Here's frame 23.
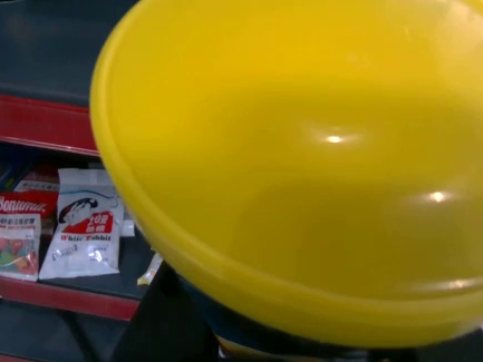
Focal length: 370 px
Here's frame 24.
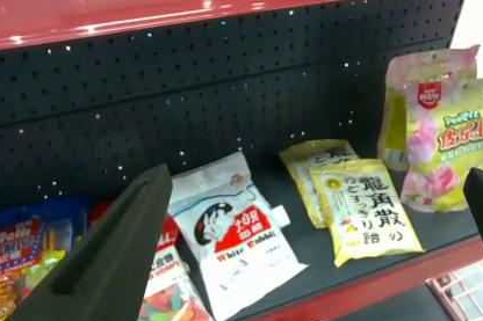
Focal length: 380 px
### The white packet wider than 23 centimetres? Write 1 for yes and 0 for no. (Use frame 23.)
0

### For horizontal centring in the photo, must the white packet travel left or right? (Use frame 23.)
Right

